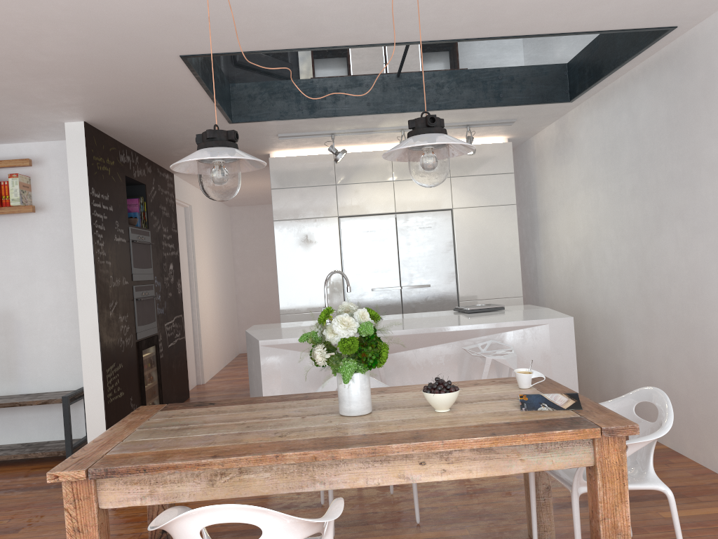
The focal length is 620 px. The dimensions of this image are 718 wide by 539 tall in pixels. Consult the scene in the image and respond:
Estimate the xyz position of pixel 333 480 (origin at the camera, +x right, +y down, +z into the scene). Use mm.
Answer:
(-84, 689, 2033)

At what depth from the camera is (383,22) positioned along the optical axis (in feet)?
10.1

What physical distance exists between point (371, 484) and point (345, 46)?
2318 mm

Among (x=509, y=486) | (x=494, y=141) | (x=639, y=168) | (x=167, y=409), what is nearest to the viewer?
(x=167, y=409)

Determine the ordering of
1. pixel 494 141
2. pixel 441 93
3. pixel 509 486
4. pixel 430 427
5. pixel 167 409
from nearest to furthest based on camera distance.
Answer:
pixel 430 427 < pixel 167 409 < pixel 509 486 < pixel 441 93 < pixel 494 141

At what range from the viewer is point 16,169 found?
197 inches

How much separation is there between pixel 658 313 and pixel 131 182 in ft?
14.8

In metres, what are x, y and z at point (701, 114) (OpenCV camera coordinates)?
(1.89, -0.86, 3.44)

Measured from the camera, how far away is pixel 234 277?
34.8 ft

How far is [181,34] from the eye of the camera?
120 inches

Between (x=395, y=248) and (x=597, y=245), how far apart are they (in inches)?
76.3

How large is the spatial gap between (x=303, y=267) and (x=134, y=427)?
3659mm

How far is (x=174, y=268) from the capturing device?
669 centimetres

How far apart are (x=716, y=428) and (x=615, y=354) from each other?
4.12 feet

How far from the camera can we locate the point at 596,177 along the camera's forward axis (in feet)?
15.9

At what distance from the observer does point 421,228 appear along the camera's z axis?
20.1 feet

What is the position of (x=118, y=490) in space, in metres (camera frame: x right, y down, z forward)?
(-0.78, 0.72, 2.01)

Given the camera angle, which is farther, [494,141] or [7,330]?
[494,141]

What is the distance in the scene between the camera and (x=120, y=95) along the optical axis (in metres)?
3.96

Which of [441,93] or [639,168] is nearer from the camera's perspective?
[639,168]

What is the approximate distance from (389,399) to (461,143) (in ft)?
3.64

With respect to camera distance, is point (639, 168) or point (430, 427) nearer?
point (430, 427)

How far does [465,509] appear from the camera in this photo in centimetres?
328
